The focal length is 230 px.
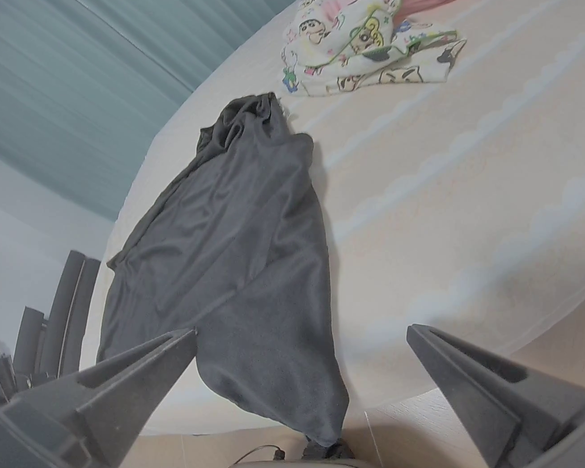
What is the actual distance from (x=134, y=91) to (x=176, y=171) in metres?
1.417

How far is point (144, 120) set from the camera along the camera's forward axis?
1461 mm

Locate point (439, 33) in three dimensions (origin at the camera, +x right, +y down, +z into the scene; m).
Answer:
(0.153, -0.203, 0.161)

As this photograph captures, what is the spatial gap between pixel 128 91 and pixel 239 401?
194.3 cm

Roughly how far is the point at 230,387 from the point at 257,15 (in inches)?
70.48

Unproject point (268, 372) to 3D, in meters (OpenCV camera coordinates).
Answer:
(-0.017, 0.096, 0.148)

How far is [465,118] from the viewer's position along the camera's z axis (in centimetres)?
13.8

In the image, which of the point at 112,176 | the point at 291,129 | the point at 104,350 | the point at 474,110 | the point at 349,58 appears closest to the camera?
the point at 474,110

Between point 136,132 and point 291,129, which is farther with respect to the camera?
point 136,132

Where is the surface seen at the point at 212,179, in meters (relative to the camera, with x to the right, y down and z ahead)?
(-0.125, -0.083, 0.344)

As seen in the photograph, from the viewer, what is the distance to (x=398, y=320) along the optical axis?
0.407ft

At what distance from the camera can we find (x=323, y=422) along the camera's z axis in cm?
12.5

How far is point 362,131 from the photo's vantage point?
20.1cm

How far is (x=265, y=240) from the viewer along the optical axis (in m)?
0.191

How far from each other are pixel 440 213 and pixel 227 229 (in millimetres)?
203

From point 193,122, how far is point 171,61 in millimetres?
1072

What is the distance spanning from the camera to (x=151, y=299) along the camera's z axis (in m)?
0.307

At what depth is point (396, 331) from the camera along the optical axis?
0.123 metres

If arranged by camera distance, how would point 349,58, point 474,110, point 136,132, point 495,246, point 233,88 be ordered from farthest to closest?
point 136,132 → point 233,88 → point 349,58 → point 474,110 → point 495,246

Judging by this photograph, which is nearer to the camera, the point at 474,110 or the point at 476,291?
the point at 476,291

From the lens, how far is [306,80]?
0.257m

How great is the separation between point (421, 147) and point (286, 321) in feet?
0.529

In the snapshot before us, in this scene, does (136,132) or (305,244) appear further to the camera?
(136,132)
